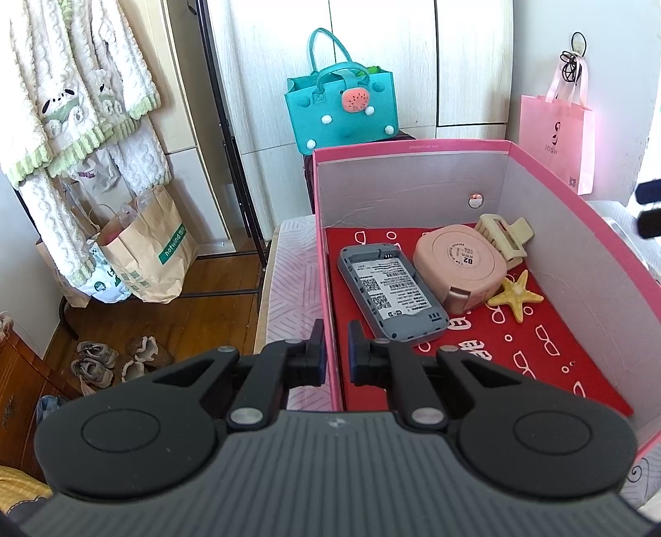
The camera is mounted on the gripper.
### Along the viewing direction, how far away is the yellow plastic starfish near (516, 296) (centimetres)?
Roughly 23.8 centimetres.

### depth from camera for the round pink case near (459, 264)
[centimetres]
The depth is 23.7 centimetres.

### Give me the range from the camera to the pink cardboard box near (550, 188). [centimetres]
Roughly 22.3 centimetres.

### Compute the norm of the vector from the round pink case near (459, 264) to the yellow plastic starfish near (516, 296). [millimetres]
They're about 66 millimetres apart.

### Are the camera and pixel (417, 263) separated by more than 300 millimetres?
no

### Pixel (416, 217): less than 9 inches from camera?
no

